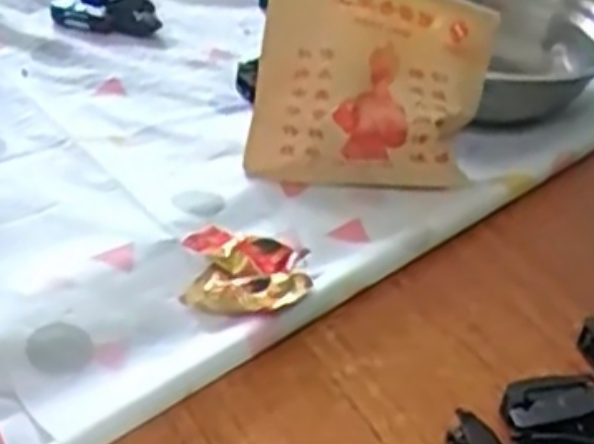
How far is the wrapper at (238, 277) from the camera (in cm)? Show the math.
Endpoints: (187, 286), (312, 286)
Physical span ≈ 6.8 cm
Span in pixels = 312 − 187 = 125 px
Focal length ≈ 1030 px
Distance = focal length × physical span / span in pixels = 1030 × 6.8 / 125 = 56.0 cm
